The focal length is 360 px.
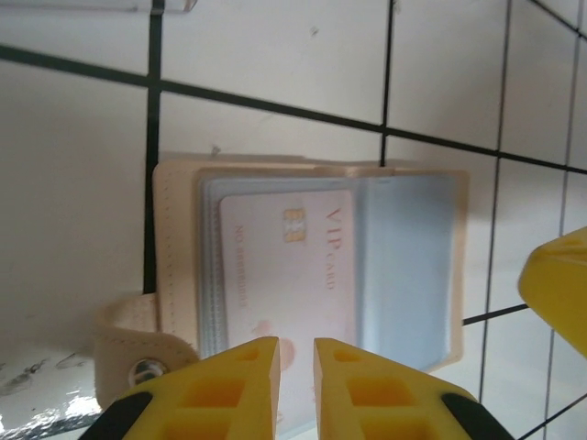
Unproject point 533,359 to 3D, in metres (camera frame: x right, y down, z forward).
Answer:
(0.177, 0.101, 0.263)

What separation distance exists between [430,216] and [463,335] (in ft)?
0.282

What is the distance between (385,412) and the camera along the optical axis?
0.192ft

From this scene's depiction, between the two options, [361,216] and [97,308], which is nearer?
[97,308]

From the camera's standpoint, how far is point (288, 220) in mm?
128

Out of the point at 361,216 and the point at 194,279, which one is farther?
the point at 361,216

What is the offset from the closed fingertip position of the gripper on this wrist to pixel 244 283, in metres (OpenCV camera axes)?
(-0.017, -0.014, 0.027)

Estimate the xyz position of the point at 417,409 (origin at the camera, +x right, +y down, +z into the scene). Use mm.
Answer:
(21, 31, 59)

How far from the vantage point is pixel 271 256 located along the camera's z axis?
126 mm

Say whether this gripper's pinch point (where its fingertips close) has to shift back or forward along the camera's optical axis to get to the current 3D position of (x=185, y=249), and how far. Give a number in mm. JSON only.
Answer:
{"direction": "forward", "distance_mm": 19}

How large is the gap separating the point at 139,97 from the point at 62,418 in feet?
0.310

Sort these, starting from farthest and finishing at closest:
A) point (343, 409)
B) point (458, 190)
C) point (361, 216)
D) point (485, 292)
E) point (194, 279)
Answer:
point (485, 292), point (458, 190), point (361, 216), point (194, 279), point (343, 409)

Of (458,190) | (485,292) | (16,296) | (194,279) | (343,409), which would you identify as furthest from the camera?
(485,292)

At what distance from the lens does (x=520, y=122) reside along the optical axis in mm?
229

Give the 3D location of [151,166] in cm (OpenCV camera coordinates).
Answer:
(-4.2, -1.7, 11.0)

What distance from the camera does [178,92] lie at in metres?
0.112

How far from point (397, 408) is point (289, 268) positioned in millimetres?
74

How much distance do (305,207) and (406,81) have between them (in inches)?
3.38

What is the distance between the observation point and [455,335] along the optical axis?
0.195 meters

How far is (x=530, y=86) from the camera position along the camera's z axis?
0.233 metres

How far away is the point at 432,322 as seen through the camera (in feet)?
0.586

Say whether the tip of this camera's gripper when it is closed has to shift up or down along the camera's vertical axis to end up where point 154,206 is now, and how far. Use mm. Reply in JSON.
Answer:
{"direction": "up", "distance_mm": 39}

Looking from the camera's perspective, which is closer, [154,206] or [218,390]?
[218,390]

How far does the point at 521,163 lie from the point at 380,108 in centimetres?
13.2

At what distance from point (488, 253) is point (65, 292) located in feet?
0.714

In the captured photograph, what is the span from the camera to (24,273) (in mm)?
94

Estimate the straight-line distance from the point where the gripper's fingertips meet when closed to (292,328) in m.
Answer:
0.039
